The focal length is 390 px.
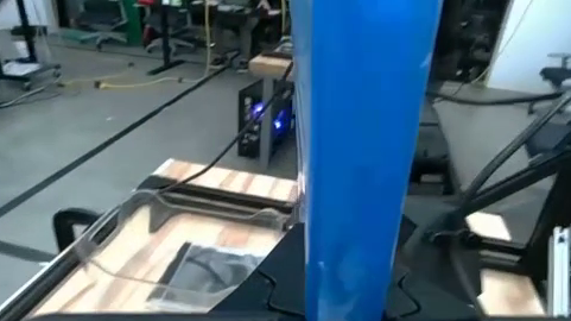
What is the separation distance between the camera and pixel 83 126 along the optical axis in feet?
10.55

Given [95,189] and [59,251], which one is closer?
[59,251]

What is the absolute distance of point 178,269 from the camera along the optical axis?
0.57 m

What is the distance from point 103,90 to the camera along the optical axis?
4040 millimetres

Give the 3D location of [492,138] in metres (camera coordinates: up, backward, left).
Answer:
(0.192, -3.376, -1.827)

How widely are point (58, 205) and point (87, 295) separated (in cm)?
197.3

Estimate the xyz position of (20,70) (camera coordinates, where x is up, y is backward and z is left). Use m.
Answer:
(0.889, -3.847, 2.633)

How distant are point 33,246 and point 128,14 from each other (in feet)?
12.54

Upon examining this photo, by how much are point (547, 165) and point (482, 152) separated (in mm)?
2797

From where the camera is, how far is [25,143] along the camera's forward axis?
9.493 ft

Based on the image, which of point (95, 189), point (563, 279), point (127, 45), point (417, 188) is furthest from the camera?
point (127, 45)

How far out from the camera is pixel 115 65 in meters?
4.67

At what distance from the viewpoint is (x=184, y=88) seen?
4259 millimetres

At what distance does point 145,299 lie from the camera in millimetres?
552

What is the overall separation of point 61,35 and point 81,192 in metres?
3.50

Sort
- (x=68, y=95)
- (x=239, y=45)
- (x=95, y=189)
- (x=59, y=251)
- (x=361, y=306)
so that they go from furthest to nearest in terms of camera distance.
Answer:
(x=239, y=45) > (x=68, y=95) > (x=95, y=189) > (x=59, y=251) > (x=361, y=306)

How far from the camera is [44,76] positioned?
4.09 metres

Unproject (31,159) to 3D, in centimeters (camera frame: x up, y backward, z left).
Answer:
(0.2, -268.1, 177.5)

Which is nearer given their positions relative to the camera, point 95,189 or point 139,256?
point 139,256

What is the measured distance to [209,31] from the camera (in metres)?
4.71

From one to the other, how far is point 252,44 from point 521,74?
3.03 m

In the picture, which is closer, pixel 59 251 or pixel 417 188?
pixel 417 188

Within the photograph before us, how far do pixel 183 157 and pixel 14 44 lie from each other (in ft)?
9.00
